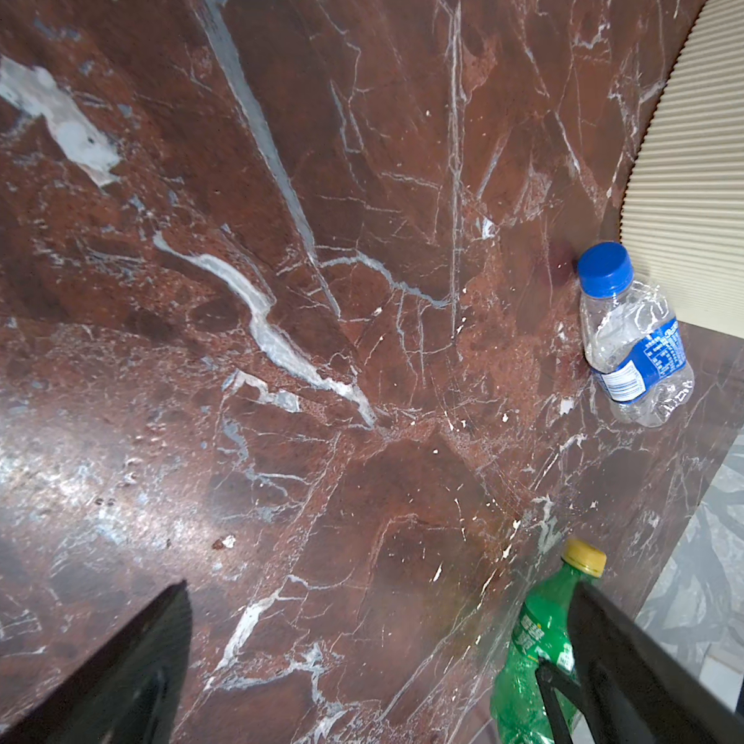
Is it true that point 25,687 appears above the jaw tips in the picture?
No.

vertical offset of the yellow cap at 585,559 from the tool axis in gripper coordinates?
Shift 0.191 m down.

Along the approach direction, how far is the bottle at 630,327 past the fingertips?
Roughly 0.210 m ahead of the tips.

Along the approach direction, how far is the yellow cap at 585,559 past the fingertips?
Roughly 0.175 m ahead of the tips.

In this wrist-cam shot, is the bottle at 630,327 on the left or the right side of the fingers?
The bottle at 630,327? right.

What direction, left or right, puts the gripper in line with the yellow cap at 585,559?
Right, no doubt.

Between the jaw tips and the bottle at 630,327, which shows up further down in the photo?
The jaw tips are further down in the photo.

